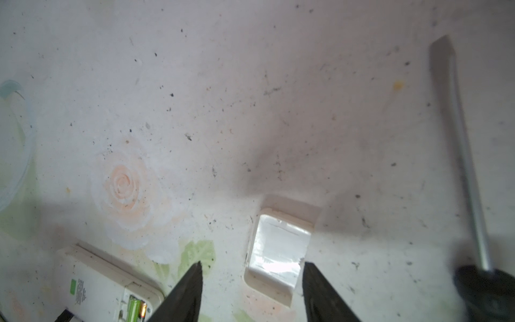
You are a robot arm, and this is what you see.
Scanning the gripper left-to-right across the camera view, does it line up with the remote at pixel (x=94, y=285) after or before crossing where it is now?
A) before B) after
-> A) before
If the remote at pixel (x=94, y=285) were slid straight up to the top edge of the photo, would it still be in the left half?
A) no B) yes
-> B) yes
